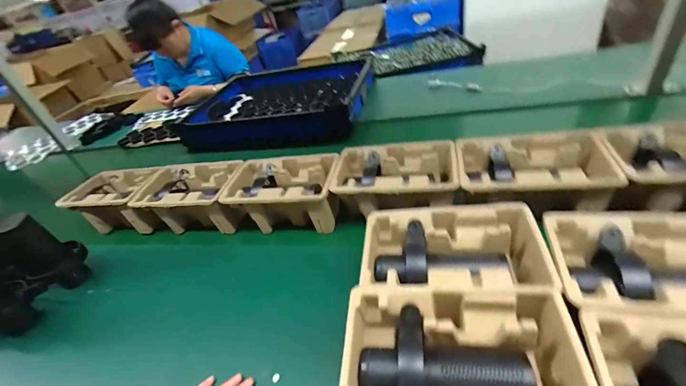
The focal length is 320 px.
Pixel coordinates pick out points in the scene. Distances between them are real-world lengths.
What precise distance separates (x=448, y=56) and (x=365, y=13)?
4.800 feet

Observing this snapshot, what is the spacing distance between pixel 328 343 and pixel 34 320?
541 mm

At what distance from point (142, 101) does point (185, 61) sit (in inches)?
18.91

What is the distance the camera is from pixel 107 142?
1209 millimetres

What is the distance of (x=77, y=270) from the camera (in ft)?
2.101

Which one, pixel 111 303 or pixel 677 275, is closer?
pixel 677 275

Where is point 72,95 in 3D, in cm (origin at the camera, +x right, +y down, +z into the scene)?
(-172.2, -62.0, 206.8)

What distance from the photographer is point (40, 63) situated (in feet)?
6.656

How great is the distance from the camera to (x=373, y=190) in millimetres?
571

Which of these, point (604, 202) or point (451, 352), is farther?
point (604, 202)

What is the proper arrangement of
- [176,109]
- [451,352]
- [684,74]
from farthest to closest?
[176,109] > [684,74] > [451,352]

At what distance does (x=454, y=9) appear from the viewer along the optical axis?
160.0 cm

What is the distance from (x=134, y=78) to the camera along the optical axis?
2.346 meters

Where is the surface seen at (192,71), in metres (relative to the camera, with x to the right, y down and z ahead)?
(-0.666, -0.538, 1.436)

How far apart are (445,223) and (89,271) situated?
70.9 centimetres

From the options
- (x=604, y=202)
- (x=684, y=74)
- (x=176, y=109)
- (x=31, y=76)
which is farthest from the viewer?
(x=31, y=76)

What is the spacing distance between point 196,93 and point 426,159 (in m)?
1.108

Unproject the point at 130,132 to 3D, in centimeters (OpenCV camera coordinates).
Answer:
(-81.2, -23.2, 124.2)

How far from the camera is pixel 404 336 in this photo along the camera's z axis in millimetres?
362

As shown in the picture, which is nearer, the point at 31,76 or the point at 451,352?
the point at 451,352

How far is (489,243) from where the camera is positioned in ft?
1.451

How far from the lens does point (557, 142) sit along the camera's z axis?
567 millimetres

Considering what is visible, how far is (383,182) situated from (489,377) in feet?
1.086
